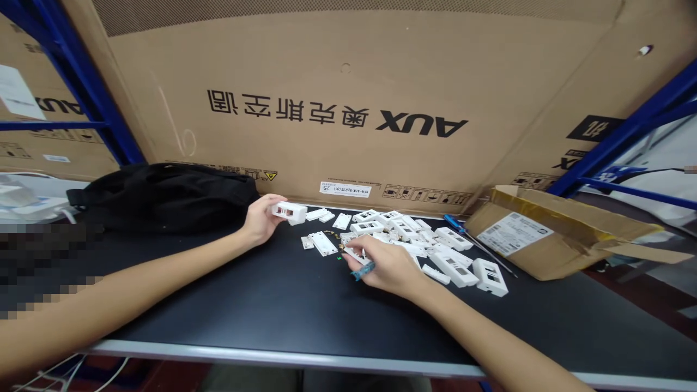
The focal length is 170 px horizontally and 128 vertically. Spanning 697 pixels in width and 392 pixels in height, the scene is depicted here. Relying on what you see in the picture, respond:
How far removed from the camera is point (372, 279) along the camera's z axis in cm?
25.2

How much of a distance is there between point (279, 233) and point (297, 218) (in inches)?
4.11

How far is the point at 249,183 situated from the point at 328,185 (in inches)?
7.93

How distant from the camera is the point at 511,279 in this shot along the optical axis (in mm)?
393

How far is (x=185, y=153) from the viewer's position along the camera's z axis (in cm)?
41.3

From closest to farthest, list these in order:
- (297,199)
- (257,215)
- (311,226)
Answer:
(257,215)
(311,226)
(297,199)

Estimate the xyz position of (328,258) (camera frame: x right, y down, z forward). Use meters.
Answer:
(-0.040, 0.161, 0.336)

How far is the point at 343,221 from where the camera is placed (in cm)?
46.6

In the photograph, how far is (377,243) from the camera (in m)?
0.250

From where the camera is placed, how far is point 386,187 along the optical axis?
0.500 meters

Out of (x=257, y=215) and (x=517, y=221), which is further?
(x=517, y=221)

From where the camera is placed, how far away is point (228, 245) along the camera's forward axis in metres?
0.261

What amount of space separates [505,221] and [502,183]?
15.2 cm

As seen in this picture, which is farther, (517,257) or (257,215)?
(517,257)

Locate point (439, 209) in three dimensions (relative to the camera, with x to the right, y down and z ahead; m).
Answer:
(0.279, 0.058, 0.573)

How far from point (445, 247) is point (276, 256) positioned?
0.377 metres

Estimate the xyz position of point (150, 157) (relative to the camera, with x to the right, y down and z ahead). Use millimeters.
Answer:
(-528, -136, 415)

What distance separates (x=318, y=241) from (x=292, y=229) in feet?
0.256

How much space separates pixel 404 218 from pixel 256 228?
1.281ft

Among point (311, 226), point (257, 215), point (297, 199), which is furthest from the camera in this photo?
point (297, 199)

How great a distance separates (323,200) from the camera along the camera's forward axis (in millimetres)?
532

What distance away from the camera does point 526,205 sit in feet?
1.301
